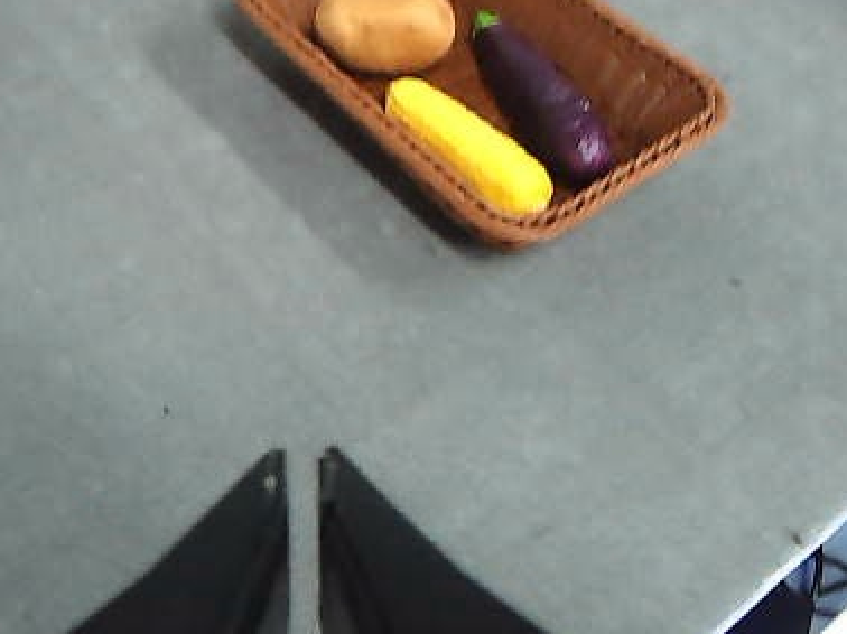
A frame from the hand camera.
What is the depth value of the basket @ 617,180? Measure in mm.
Roughly 576 millimeters
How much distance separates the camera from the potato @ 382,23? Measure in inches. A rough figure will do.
Roughly 26 inches
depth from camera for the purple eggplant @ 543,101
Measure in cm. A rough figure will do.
Roughly 65 centimeters
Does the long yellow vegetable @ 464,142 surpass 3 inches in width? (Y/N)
N
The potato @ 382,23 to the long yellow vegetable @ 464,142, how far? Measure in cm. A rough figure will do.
Roughly 12 centimeters
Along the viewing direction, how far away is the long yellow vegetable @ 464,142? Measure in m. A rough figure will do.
Roughly 0.60 meters
